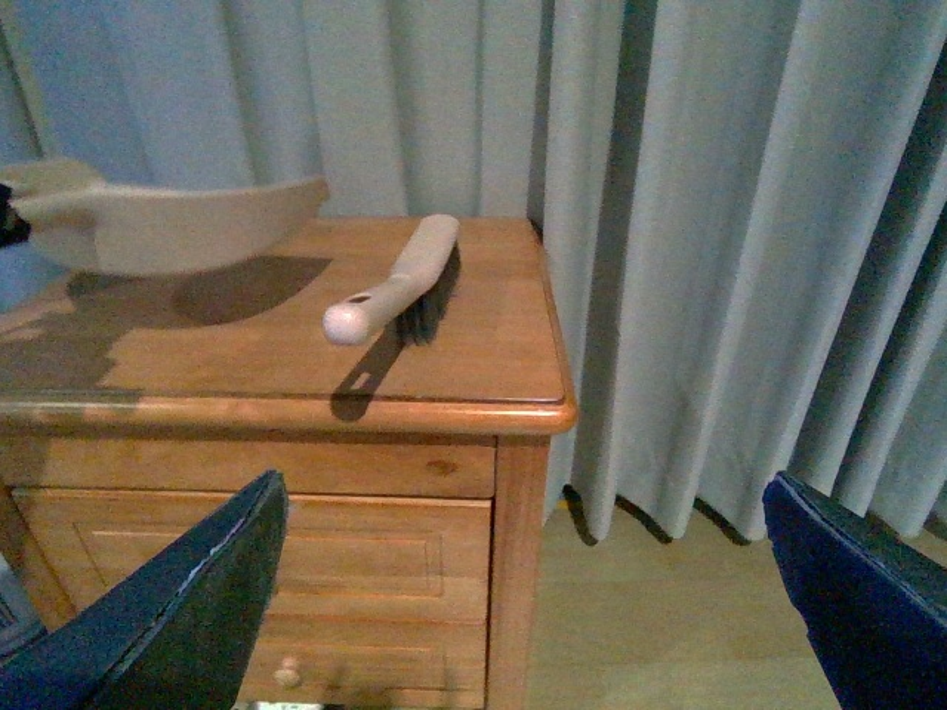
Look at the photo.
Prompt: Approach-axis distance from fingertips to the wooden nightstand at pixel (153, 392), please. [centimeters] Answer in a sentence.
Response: The axial distance from the jaws to the wooden nightstand at pixel (153, 392) is 25.8 cm.

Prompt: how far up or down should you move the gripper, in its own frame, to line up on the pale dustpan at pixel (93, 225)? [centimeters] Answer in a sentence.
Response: The up/down offset of the pale dustpan at pixel (93, 225) from the tool axis, in gripper coordinates, is 3.5 cm down.

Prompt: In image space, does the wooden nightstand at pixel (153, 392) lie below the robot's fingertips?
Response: No.

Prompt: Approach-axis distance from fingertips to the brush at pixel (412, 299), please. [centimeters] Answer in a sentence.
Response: The axial distance from the jaws to the brush at pixel (412, 299) is 28.2 cm.

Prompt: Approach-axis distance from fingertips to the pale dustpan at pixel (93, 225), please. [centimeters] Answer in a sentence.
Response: The axial distance from the jaws to the pale dustpan at pixel (93, 225) is 26.9 cm.

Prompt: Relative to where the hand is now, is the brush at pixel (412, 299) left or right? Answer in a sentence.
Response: To center on the brush at pixel (412, 299), the arm must translate left.

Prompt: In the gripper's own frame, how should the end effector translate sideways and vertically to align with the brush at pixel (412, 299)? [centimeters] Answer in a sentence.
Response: The in-plane displacement from the gripper axis to the brush at pixel (412, 299) amounts to 5.0 cm left and 9.0 cm down.

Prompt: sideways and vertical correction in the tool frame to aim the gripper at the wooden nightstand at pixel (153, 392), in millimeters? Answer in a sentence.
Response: To line the gripper up with the wooden nightstand at pixel (153, 392) in its own frame, it should move 227 mm left and 148 mm down.

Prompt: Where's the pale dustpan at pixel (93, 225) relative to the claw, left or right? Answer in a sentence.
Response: The pale dustpan at pixel (93, 225) lies to the gripper's left.

